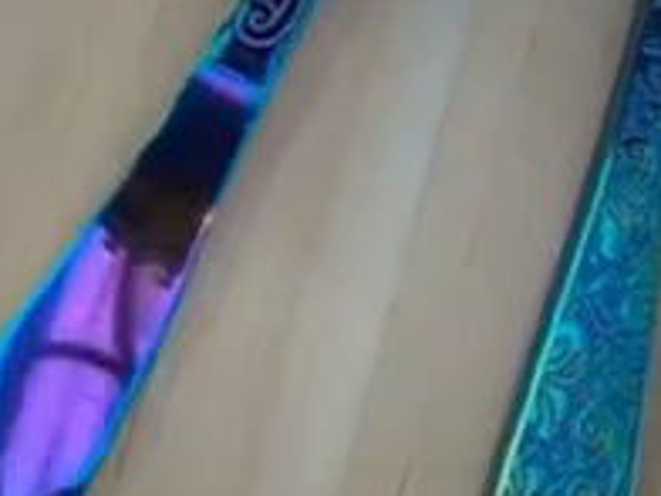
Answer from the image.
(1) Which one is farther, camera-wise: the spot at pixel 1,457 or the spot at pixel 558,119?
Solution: The spot at pixel 558,119.
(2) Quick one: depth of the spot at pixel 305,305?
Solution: 0.152 m.
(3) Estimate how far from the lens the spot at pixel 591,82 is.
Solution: 0.174 m.
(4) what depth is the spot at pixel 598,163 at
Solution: 0.167 m.
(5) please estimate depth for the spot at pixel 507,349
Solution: 0.157 m.
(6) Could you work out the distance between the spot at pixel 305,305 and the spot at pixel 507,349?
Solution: 0.030 m.
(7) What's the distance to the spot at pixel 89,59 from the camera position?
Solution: 0.156 m.
